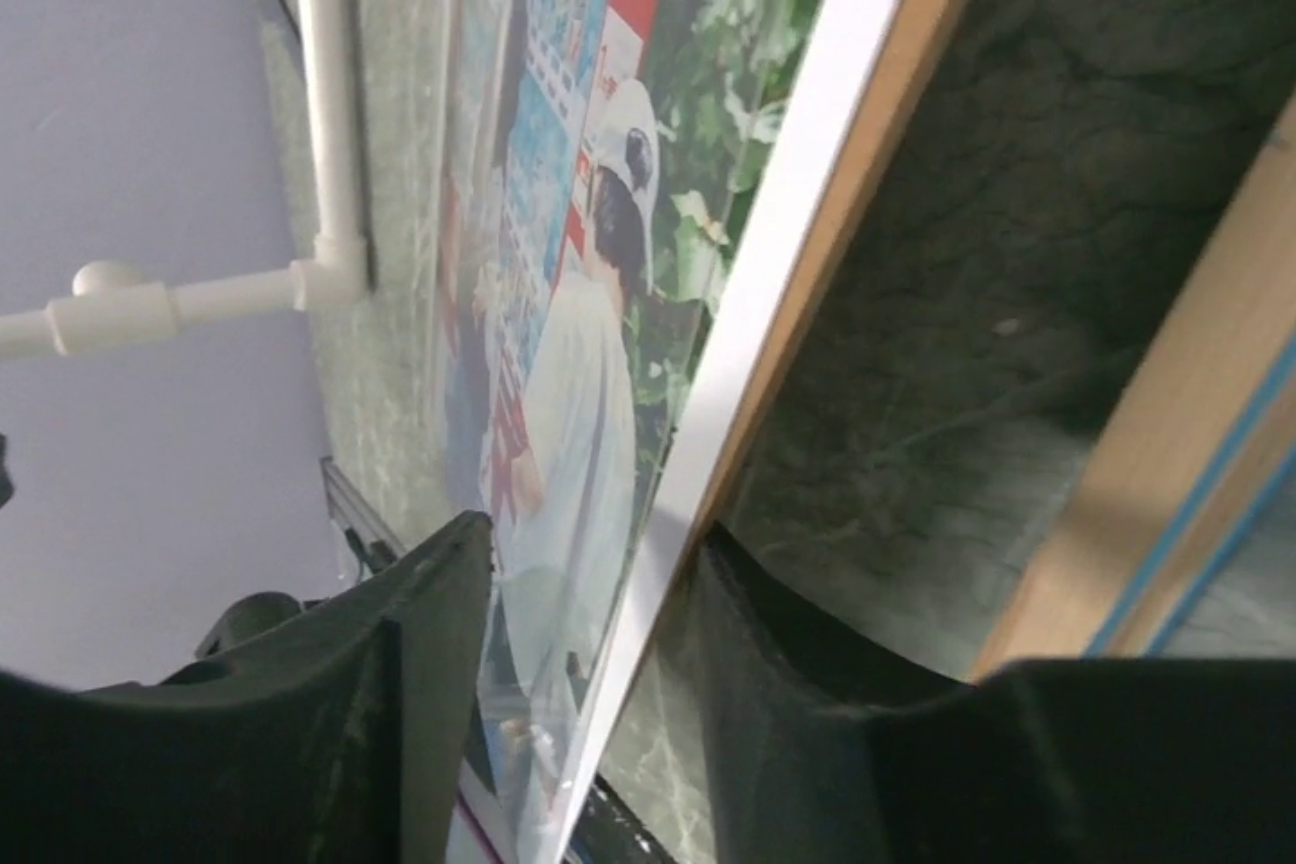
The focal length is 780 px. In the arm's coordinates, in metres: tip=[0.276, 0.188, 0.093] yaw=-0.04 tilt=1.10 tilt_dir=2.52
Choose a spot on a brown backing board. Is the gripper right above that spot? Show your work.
Brown backing board: at (1295, 216)
Going straight down, the gripper lands at: (884, 442)
Gap right in the picture: about 0.076 m
Gap up in the picture: about 0.060 m
Picture right, in the arm's axes = (cos(yaw), sin(yaw)) = (cos(-0.04), sin(-0.04)) = (0.999, -0.040)
Picture up, in the arm's axes = (-sin(yaw), cos(yaw)) = (0.040, 0.999)
Move = gap right * picture right + gap up * picture up = 0.076 * (0.999, -0.040) + 0.060 * (0.040, 0.999) = (0.078, 0.057) m
Goal = tip + move = (0.276, 0.188) + (0.078, 0.057) = (0.354, 0.245) m
Distance to move = sqrt(0.078^2 + 0.057^2) = 0.097 m
Lined up (within 0.02 m)? 0.097 >= 0.02, so no
